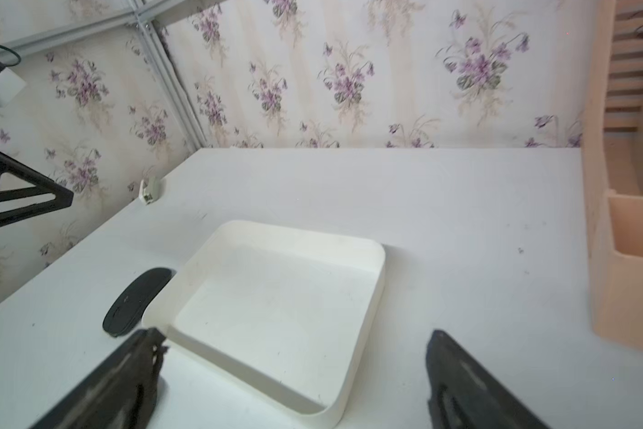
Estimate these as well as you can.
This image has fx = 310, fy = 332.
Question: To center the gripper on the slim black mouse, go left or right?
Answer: left

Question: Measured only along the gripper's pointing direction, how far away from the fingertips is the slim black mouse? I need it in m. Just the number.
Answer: 0.246

